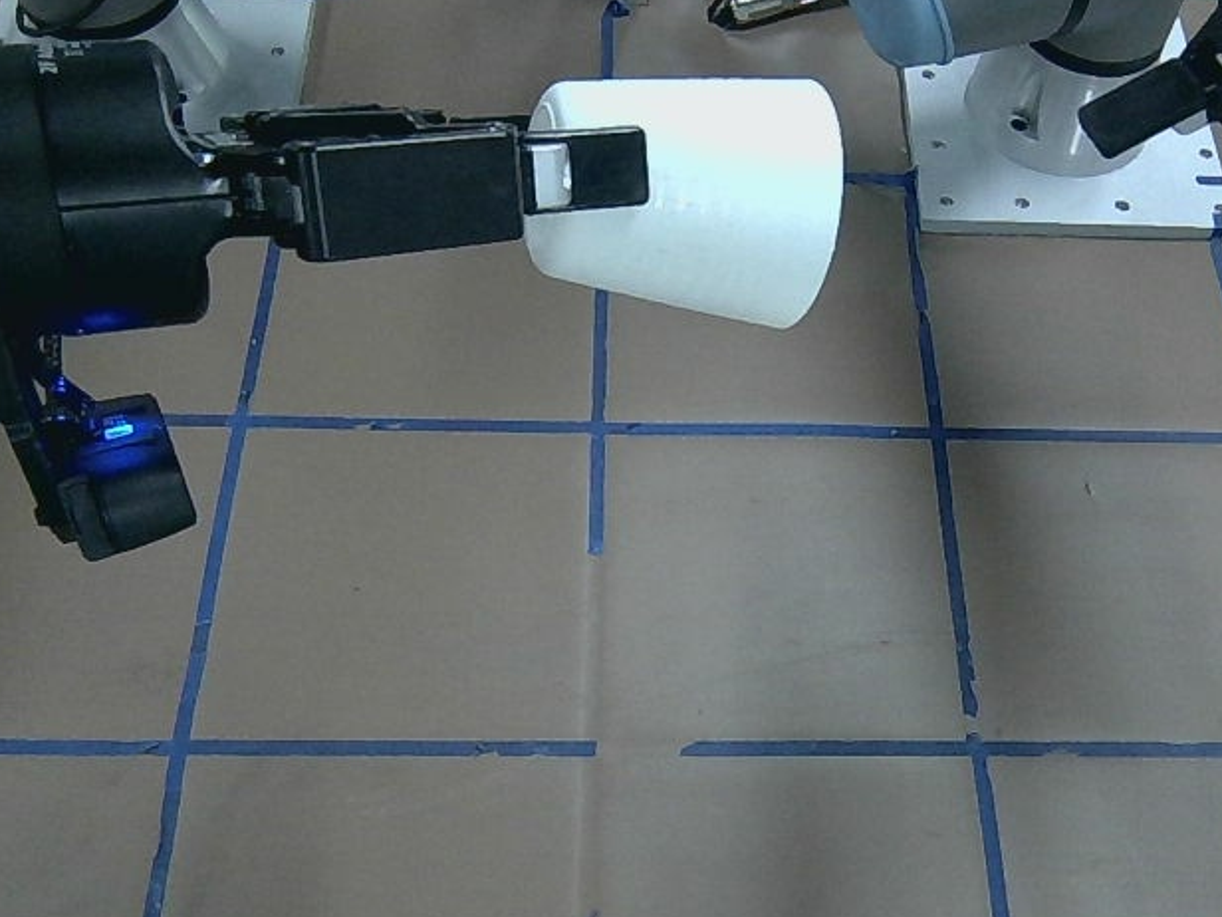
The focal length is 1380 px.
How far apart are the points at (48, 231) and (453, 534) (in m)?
0.588
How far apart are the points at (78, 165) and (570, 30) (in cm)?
89.0
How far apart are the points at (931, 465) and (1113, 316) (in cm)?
20.6
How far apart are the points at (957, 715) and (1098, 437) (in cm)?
24.7
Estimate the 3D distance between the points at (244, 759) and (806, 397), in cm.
45.0
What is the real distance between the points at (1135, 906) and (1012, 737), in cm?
12.2
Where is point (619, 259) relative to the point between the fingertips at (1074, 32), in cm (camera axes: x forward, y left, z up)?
-1.4, 14.1, -7.4
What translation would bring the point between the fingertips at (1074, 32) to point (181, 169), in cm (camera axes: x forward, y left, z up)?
-8.6, 24.7, -6.6
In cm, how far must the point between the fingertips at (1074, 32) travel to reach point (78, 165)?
29.3
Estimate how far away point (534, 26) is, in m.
1.161
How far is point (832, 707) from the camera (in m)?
0.871
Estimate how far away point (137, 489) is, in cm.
36.3
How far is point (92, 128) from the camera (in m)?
0.338
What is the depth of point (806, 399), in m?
0.992
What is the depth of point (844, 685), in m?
0.877
